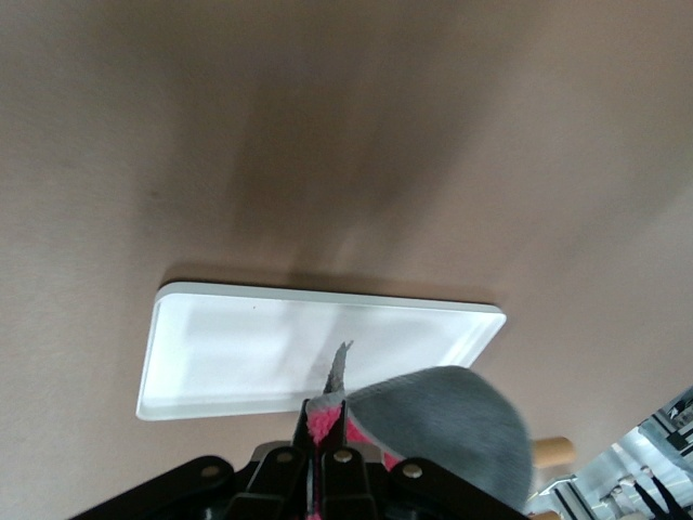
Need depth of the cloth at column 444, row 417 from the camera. 7.3 in
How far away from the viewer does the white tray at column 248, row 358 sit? 10.4 in
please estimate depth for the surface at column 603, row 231 12.1 in
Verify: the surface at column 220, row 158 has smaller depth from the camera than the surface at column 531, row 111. Yes
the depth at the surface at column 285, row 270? 9.1 in
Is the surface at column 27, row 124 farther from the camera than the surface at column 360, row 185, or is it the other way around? The surface at column 360, row 185
